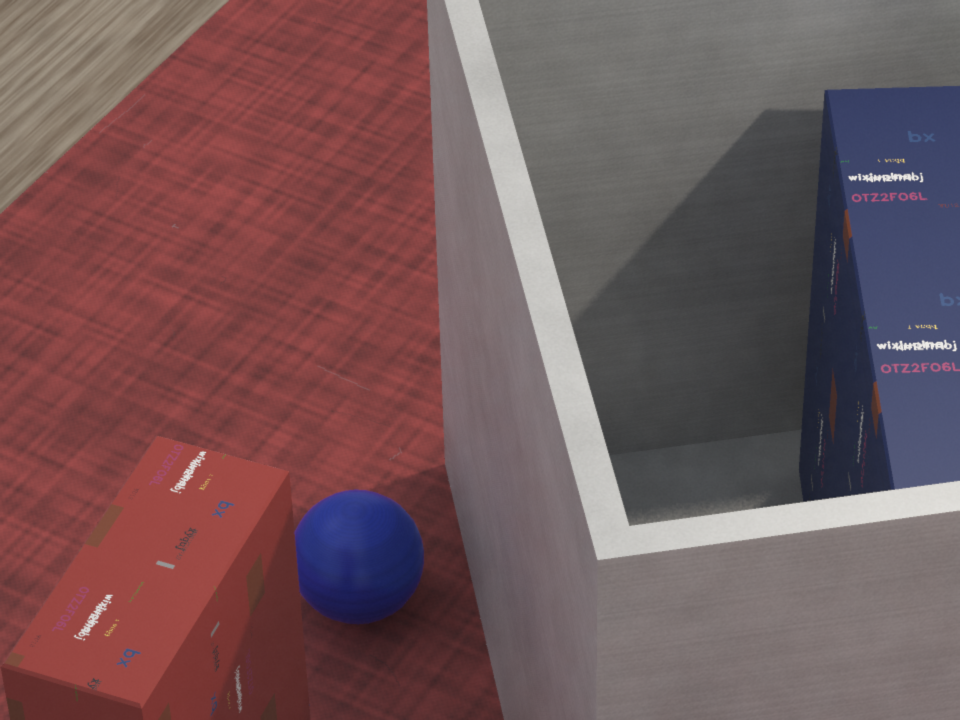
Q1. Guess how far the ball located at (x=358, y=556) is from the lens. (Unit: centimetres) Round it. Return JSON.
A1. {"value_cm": 98}

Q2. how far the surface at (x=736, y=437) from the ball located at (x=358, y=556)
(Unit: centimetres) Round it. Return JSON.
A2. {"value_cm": 15}

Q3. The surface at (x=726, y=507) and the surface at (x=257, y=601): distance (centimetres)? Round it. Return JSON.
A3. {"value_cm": 27}

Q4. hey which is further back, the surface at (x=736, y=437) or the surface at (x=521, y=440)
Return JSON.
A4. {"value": "surface at (x=736, y=437)"}

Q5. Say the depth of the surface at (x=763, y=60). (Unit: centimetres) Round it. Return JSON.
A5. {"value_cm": 96}

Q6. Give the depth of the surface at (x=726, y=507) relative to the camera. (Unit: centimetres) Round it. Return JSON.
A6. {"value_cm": 104}

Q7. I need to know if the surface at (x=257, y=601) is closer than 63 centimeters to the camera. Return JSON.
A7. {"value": false}

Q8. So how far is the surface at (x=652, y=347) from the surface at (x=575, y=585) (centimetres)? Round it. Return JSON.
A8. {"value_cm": 27}

